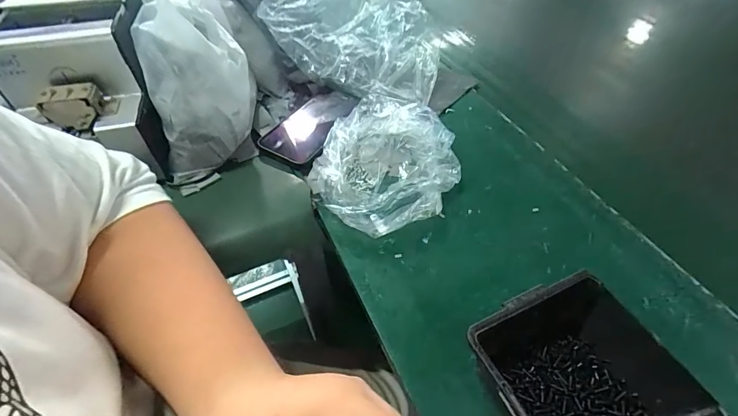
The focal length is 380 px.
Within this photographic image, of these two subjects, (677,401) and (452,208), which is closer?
(677,401)

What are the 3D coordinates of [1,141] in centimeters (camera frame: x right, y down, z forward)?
(-20.6, -3.7, 21.2)

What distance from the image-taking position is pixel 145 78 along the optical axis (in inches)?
15.25

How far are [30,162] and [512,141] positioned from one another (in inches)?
18.04

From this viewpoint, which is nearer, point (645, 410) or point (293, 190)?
point (645, 410)

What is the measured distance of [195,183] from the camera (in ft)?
1.39

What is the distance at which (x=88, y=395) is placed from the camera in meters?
0.20

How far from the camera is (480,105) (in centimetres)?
53.4

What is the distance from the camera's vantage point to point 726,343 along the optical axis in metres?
0.31

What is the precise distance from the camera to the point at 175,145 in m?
0.41

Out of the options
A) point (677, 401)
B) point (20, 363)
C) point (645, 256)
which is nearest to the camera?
point (20, 363)

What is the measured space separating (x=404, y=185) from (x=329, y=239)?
95 mm

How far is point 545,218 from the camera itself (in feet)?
1.32

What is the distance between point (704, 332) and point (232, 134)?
19.16 inches

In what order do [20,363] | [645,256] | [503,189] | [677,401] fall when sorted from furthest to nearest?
[503,189]
[645,256]
[677,401]
[20,363]

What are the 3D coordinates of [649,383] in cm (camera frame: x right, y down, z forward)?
(20.3, 12.7, 27.4)

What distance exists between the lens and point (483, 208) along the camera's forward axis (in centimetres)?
41.3

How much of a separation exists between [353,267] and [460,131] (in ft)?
0.77

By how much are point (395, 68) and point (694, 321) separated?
476mm

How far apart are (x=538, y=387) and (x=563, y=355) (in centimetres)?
3.4

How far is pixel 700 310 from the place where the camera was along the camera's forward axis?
333 millimetres

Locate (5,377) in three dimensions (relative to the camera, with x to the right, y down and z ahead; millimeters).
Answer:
(-156, 73, 163)

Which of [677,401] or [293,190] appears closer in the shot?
[677,401]
